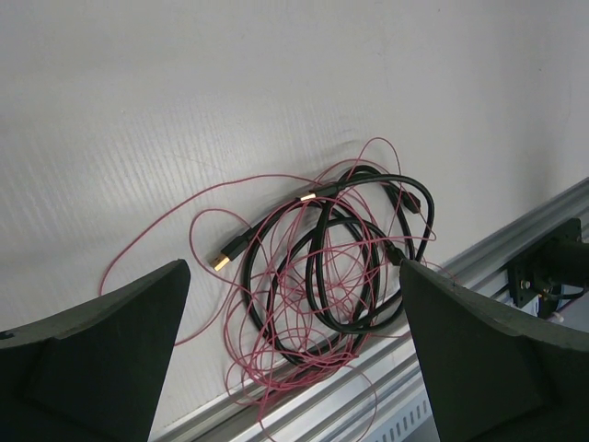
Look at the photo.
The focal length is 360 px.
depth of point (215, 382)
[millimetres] Maybe 272 millimetres.
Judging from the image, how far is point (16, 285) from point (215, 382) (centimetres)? approx 14.7 centimetres
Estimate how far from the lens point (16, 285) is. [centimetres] The depth is 20.1 centimetres.
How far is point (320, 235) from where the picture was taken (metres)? It's roughly 0.288 metres from the lens.
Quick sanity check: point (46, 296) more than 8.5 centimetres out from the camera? Yes.
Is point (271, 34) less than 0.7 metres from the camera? Yes.
